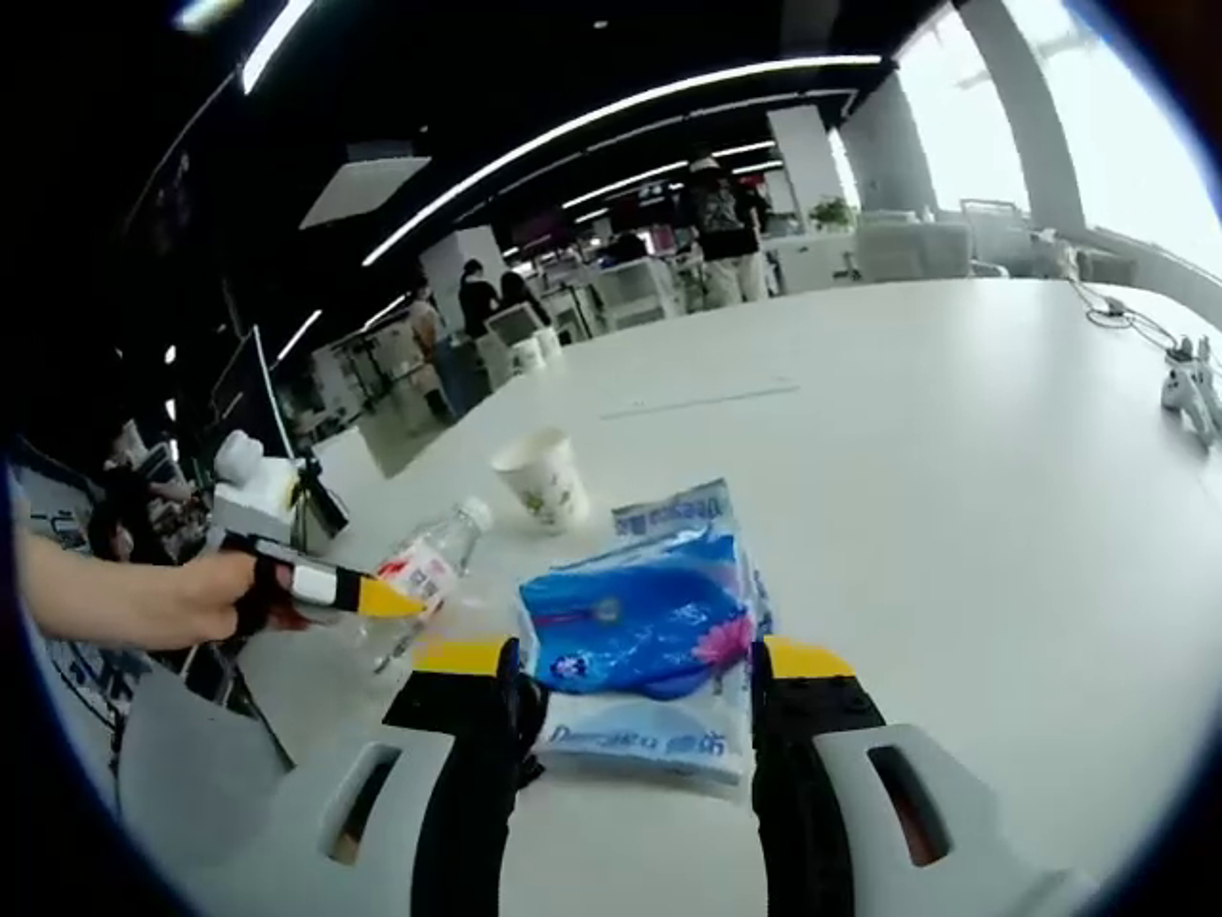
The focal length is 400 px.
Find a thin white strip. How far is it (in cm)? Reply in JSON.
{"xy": [579, 123], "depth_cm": 287.5}
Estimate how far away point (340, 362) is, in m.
4.351
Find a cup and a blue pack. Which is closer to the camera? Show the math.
Cup: pixel (537, 467), depth ≈ 32.8 cm
Blue pack: pixel (642, 619), depth ≈ 22.1 cm
Compare the depths: 22.1 < 32.8
Answer: blue pack
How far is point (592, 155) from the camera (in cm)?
427.6
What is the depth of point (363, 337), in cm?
451.7
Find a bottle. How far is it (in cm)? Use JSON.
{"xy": [426, 564], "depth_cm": 27.1}
